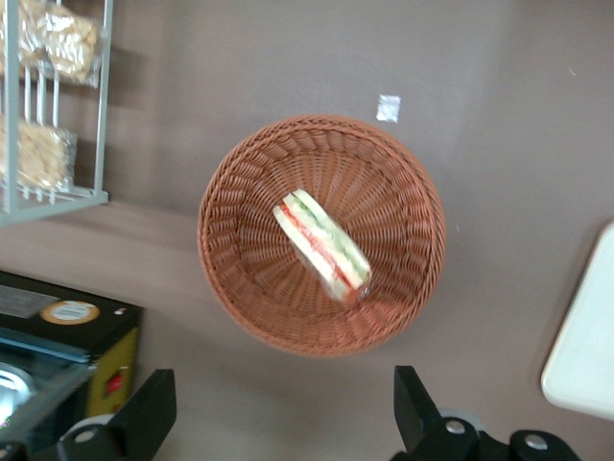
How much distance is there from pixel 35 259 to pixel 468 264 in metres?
0.607

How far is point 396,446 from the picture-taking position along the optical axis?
21.77 inches

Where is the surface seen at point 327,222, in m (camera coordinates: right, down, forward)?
(0.020, -0.015, 0.419)

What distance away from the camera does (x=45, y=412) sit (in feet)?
1.184

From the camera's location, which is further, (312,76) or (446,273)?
(446,273)

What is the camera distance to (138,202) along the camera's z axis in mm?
504

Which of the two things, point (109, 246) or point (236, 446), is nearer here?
point (109, 246)

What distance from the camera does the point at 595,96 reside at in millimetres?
439

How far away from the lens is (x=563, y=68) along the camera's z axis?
0.435m

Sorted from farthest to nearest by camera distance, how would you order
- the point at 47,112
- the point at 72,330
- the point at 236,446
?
the point at 236,446, the point at 47,112, the point at 72,330

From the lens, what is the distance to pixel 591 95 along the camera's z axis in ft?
1.440

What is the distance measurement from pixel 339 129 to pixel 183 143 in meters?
0.210

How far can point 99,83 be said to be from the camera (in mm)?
470

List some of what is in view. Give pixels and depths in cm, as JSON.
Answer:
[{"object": "basket", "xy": [235, 287], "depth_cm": 48.4}, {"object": "sandwich", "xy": [324, 246], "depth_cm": 40.4}, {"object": "tray", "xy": [585, 356], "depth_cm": 50.0}]

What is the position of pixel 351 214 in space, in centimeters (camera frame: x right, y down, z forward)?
(5.3, -2.7, 47.2)

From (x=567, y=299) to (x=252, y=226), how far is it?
42.7cm

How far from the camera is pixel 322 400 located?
21.48 inches

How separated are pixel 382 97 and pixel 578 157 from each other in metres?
0.251
